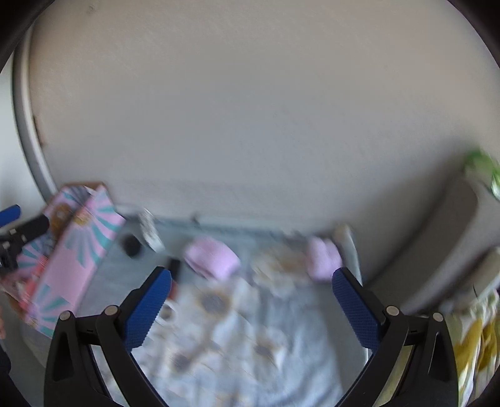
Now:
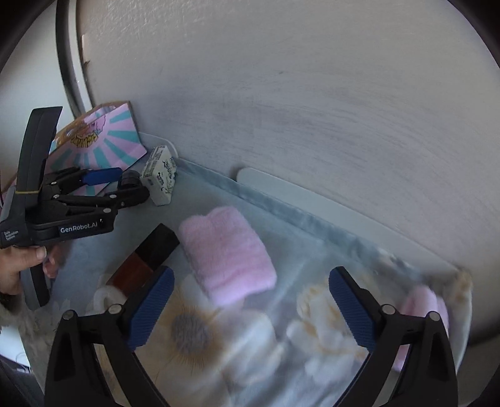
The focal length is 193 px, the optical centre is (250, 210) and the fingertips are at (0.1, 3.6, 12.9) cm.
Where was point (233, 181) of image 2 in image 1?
[195, 222]
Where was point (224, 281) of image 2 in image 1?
[220, 271]
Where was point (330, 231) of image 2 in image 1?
[255, 232]
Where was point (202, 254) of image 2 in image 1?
[205, 261]
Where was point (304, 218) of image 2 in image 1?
[240, 231]
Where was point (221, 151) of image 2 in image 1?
[182, 207]
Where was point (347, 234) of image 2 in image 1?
[264, 231]
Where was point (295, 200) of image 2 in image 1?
[232, 223]
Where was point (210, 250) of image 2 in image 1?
[208, 257]
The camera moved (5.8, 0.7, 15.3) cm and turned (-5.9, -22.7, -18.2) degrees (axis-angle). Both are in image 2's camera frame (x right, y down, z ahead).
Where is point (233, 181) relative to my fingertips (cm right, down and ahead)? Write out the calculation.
Match in image 1: (195, 222)
Lens distortion: too large to triangulate
Depth by eye ≈ 20.3 cm
Right of the camera = (x − centre x) × depth / focal length = (233 − 250) × 20.3 / 193 = -1.8 cm
Down from the camera = (y − centre y) × depth / focal length = (181 − 210) × 20.3 / 193 = -3.1 cm
Offset = (right, down, depth) − fingertips = (-1.8, -3.1, 20.3) − (0.1, 3.6, 12.9) = (-1.9, -6.7, 7.4) cm
Between the fingers? no
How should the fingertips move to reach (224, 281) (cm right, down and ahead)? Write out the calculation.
Match in image 1: (220, 271)
Lens distortion: small
Corrected for the turn = (220, 271) rotated by (5.9, 22.7, 18.2) degrees = (282, 250)
Parallax in x = 282 − 224 = 58 px
Pixels from centre = 282 − 250 = 32 px
Depth = (focal length × move right − pixels from centre × move ahead) / parallax = (193 × 5.8 − 32 × 15.3) / 58 = (1119.4 − 489.6) / 58 = 629.8 / 58 = 10.9 cm
Right of the camera ≈ -1.6 cm
Down from the camera ≈ 4.3 cm
Offset = (right, down, depth) − fingertips = (-1.6, 4.3, 10.9) − (0.1, 3.6, 12.9) = (-1.7, 0.7, -2.0) cm
Between the fingers? yes
